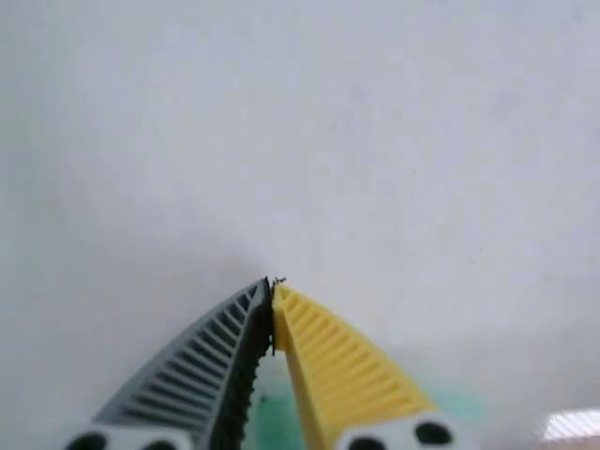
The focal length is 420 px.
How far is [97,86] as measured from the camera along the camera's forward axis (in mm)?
142

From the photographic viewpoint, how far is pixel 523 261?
143 millimetres

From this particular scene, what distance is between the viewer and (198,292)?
5.64 inches

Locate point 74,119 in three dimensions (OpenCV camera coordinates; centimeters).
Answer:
(-7.6, -3.6, 14.2)

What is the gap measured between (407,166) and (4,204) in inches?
5.21

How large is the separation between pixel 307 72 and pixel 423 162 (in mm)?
49

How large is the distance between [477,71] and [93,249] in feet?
0.466

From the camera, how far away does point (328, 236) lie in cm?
14.3

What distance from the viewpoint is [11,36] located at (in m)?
0.139

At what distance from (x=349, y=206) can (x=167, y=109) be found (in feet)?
0.228

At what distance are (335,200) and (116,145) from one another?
0.076 m

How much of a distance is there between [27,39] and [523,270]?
18.2 cm

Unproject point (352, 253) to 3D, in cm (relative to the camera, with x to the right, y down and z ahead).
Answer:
(1.8, 0.9, 14.3)

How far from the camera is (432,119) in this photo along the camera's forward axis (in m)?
0.142

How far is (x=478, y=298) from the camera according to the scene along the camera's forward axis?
143 mm

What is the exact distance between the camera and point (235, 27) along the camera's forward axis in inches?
5.58

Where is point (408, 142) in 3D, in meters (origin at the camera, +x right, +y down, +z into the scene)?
(0.036, -0.028, 0.143)

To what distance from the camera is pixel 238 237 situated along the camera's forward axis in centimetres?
14.3
